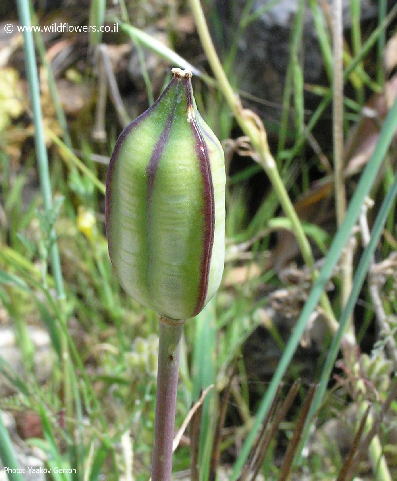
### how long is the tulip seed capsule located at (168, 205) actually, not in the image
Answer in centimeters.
3.8 cm or so.

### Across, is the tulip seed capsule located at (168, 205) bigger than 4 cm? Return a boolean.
false

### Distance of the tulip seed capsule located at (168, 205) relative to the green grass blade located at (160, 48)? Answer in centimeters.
Close to 8.2 cm.

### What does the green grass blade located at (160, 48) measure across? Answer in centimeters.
Around 0.3 cm, I'd say.

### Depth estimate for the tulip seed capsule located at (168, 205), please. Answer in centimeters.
Estimated at 12.5 cm.

